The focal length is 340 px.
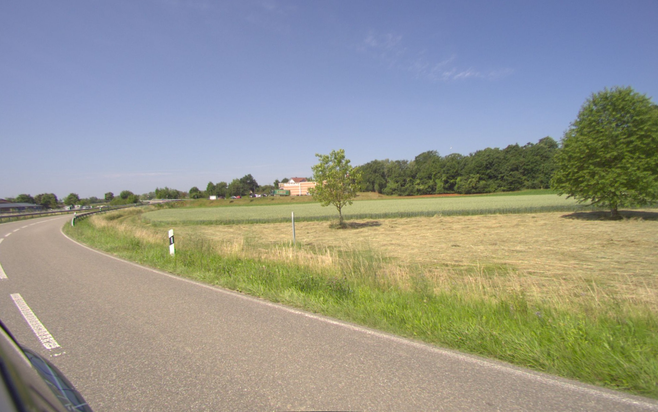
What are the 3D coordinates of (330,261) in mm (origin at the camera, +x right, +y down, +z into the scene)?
(253, 2249, 13970)

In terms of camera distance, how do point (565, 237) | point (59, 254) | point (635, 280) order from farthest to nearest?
point (565, 237) > point (59, 254) > point (635, 280)

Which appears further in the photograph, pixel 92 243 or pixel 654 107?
pixel 654 107

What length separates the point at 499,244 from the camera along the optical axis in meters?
17.3

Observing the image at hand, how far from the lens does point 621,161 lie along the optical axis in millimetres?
24951

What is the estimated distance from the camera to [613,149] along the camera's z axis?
2512 centimetres

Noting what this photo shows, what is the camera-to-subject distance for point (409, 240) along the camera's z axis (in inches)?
852

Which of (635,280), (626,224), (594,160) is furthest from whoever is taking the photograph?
(594,160)

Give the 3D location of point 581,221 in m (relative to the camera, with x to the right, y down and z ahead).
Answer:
(19.41, 1.25, 25.75)

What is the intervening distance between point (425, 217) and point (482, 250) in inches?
897

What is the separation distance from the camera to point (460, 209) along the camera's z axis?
3699 cm

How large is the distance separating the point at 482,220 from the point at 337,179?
1423 cm

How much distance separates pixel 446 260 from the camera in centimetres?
1294

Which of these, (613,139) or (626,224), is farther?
(613,139)

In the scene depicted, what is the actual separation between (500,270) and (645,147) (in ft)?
75.3

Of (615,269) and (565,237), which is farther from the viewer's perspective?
(565,237)

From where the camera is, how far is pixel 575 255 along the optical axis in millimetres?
13117

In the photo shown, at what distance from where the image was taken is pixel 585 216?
28.9 metres

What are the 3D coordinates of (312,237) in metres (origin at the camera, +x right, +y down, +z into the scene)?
(-0.84, 2.25, 24.76)

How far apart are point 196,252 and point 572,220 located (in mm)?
28305

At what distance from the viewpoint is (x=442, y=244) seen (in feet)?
60.6

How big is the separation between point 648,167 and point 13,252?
37.7m

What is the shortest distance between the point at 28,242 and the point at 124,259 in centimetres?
1061
